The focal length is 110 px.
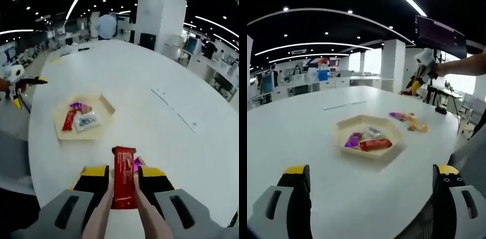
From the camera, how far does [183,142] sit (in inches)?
11.79

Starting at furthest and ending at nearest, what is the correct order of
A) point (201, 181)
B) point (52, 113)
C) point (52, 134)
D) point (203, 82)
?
point (203, 82), point (52, 113), point (52, 134), point (201, 181)

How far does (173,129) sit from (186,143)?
0.226ft

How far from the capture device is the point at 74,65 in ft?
2.238

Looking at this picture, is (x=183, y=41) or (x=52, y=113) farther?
(x=183, y=41)

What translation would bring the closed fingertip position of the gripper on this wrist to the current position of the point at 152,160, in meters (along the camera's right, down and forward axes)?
(0.075, 0.057, 0.141)

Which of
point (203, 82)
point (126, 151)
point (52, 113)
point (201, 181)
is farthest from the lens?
point (203, 82)

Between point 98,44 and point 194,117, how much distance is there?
1.463 metres

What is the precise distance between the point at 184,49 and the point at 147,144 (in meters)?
2.575

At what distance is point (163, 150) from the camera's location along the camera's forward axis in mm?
285

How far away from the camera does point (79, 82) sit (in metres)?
0.505

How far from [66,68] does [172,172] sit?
868 mm

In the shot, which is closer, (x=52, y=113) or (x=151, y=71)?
(x=52, y=113)

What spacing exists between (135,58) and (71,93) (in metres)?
0.616

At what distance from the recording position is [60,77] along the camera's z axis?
561 mm

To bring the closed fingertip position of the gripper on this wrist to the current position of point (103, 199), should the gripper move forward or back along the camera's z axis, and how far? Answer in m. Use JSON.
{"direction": "back", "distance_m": 0.070}

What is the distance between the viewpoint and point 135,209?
0.597 ft

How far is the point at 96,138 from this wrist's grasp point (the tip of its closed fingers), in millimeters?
190

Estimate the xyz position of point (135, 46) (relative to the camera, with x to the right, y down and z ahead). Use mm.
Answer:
(189, -944, 1119)

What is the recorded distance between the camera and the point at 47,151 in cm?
26.8

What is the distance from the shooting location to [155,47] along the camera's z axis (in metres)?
2.213

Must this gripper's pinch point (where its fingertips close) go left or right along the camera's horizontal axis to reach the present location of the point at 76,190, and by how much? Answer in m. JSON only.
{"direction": "left", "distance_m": 0.049}

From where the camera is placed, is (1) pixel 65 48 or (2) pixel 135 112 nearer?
(2) pixel 135 112

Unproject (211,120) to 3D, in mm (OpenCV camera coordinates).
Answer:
(438, 5, 360)

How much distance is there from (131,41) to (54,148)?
3.810m

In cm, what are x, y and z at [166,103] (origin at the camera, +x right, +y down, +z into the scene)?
(19.8, -7.0, 41.8)

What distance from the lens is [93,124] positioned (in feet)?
1.057
